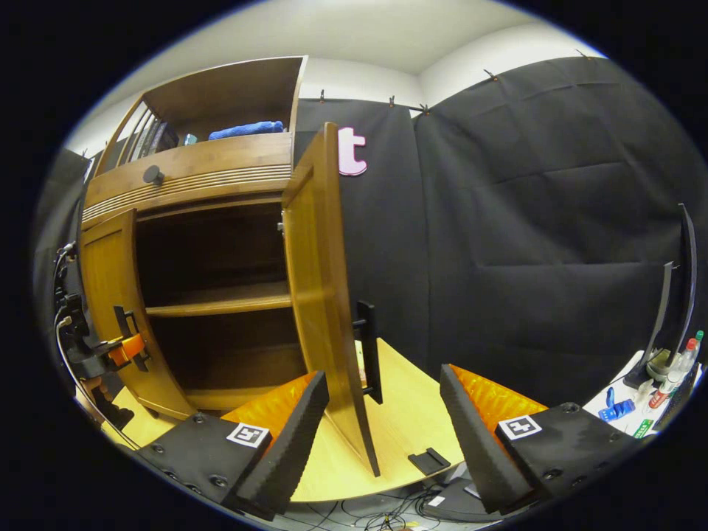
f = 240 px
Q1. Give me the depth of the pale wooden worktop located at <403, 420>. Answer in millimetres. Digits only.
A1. 491

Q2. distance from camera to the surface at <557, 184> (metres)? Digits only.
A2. 0.56

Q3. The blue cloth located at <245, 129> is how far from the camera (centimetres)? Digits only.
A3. 42

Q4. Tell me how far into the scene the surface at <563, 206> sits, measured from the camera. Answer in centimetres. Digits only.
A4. 55

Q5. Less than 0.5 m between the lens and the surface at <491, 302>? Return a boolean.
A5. False

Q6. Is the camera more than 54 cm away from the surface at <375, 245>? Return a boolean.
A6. True

